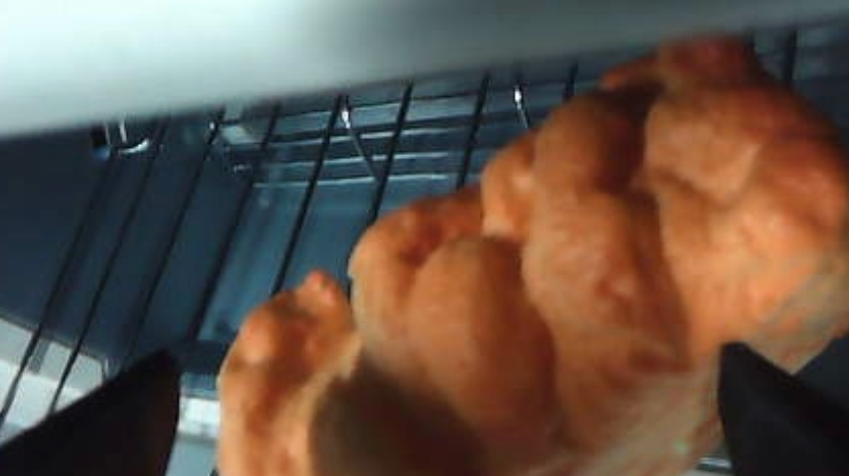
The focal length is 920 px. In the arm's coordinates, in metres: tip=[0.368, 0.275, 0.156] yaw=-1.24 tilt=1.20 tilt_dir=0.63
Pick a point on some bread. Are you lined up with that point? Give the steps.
Bread: pixel (554, 324)
Where the gripper would land, going straight down: (455, 378)
Error right in the image ≈ 0.014 m
Error up in the image ≈ 0.005 m
Image right, in the arm's axes = (cos(yaw), sin(yaw)) = (cos(-1.24), sin(-1.24)) = (0.325, -0.946)
Image up, in the arm's axes = (-sin(yaw), cos(yaw)) = (0.946, 0.325)
Move = error right × image right + error up × image up = 0.014 × (0.325, -0.946) + 0.005 × (0.946, 0.325) = (0.009, -0.012) m
Goal = tip + move = (0.368, 0.275) + (0.009, -0.012) = (0.377, 0.263) m
Length of the move = √(0.009² + (-0.012)²) = 0.015 m
Lined up (within 0.02 m)? 0.015 < 0.02, so yes
